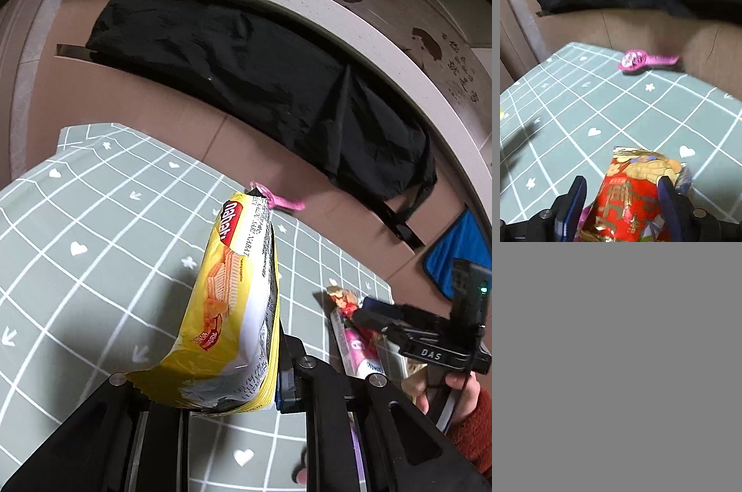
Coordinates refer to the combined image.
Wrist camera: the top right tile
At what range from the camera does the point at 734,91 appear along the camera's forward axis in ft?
0.62

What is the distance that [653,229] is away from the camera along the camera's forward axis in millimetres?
91

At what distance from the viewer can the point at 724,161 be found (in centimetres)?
13.9

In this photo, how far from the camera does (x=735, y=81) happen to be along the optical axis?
0.18 m

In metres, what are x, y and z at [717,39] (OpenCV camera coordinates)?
(0.113, -0.098, 0.167)

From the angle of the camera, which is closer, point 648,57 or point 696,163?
point 696,163

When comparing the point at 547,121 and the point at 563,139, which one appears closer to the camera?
the point at 563,139

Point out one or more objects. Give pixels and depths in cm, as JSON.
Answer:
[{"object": "green checked tablecloth", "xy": [721, 127], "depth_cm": 16.2}, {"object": "cardboard box", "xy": [721, 62], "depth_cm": 18.1}, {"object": "pink toy watch", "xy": [645, 60], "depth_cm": 24.7}]

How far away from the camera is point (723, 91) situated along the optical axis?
192 mm

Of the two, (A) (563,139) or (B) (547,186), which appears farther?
(A) (563,139)

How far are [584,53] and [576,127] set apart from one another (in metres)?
0.22

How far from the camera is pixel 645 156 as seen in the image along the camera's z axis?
0.443ft

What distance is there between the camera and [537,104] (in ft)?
0.90

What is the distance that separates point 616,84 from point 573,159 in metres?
0.13

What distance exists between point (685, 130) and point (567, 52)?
1.162ft

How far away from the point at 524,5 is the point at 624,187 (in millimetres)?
784

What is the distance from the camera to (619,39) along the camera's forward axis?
311mm

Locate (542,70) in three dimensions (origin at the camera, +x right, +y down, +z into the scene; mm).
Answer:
(-183, -122, 368)
